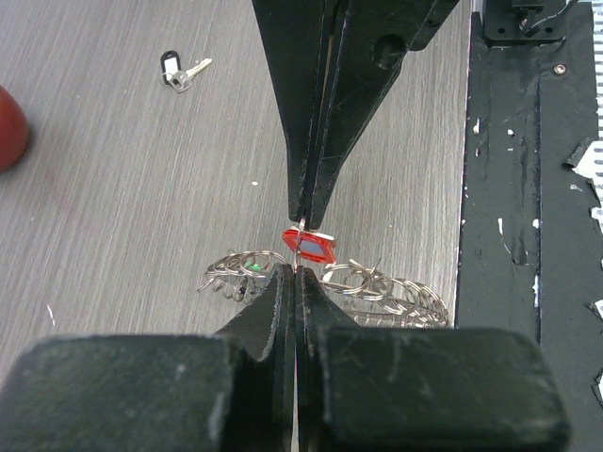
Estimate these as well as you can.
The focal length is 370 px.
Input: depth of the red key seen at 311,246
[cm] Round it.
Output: 16 centimetres from the camera.
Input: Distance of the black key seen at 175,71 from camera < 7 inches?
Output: Nope
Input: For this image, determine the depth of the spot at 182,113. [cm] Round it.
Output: It's 40 centimetres away.
